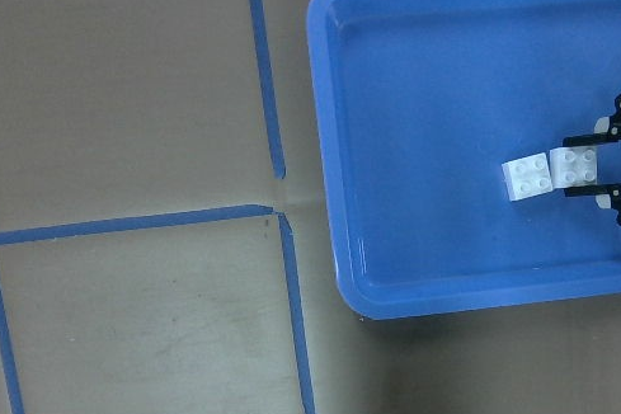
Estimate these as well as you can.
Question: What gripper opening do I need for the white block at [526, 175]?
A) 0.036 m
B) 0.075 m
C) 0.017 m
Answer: A) 0.036 m

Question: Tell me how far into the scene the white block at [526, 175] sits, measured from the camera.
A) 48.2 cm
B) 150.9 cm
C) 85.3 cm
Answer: A) 48.2 cm

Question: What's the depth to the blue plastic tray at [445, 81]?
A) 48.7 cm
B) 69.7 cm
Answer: A) 48.7 cm

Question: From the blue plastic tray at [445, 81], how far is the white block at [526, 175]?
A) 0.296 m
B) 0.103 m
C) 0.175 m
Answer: B) 0.103 m

